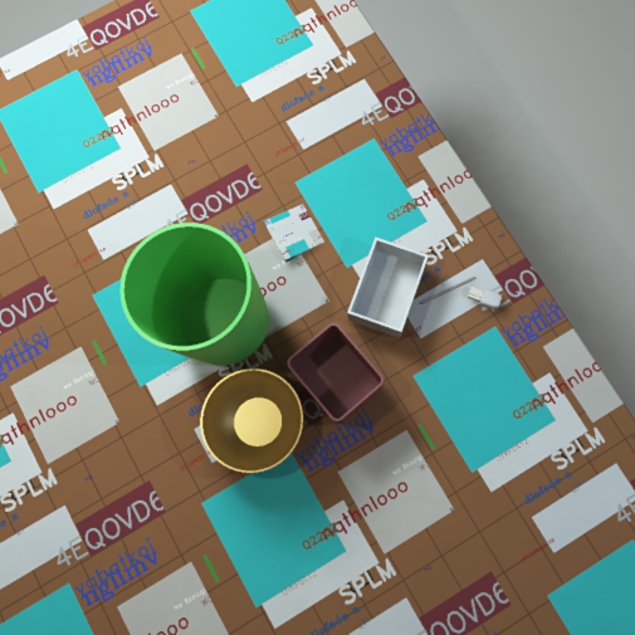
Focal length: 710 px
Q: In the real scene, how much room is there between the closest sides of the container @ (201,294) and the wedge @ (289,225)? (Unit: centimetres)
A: 4.4
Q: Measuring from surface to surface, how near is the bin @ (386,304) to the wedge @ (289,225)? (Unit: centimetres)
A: 5.7
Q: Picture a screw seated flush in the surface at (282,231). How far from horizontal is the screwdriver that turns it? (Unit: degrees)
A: 77
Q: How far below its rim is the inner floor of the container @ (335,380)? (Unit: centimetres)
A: 6.5
